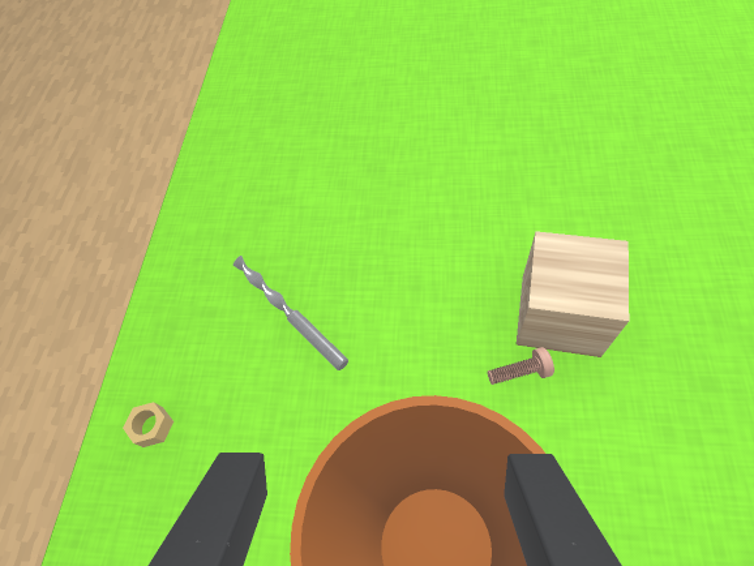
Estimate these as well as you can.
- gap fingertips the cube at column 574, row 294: 0.16 meters
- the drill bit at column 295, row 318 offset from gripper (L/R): 0.05 meters to the left
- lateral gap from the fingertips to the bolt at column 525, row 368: 0.07 meters to the right
